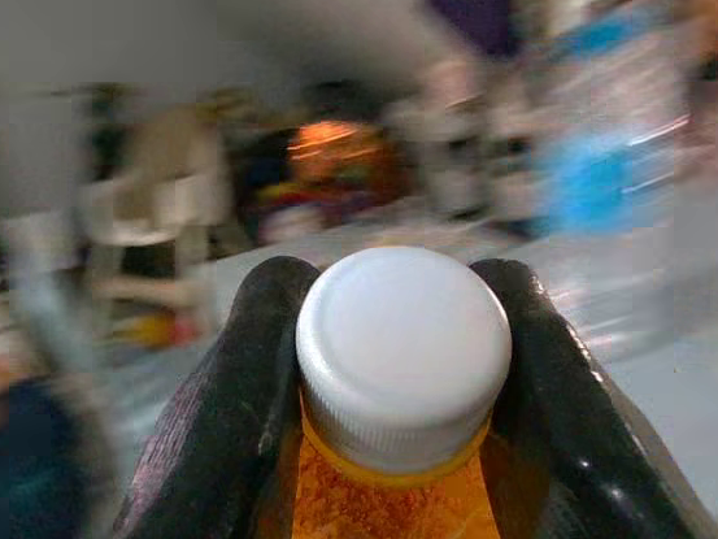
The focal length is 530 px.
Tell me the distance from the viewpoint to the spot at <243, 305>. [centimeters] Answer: ~7.5 cm
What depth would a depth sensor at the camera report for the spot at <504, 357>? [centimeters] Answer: ~6.7 cm
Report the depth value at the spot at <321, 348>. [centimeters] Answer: ~6.6 cm
